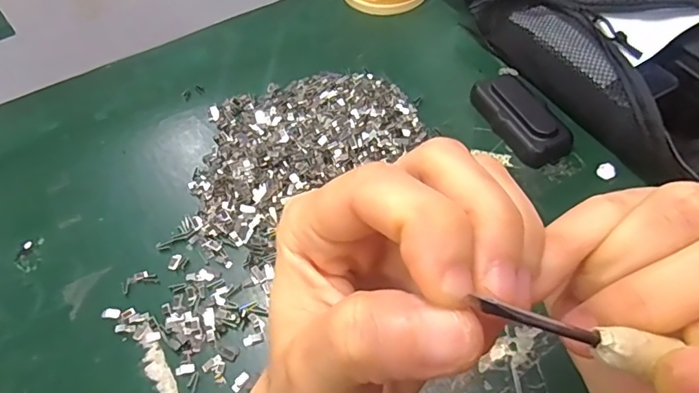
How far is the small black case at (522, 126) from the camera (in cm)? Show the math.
Endpoints: (482, 80), (557, 161)
Real size ≈ 10.5 cm
Size in the image = √((557 − 482)² + (161 − 80)²) = 110 px
Focal length ≈ 490 px
Distance = focal length × real size ÷ size in the image = 490 × 10.5 ÷ 110 = 46.8 cm
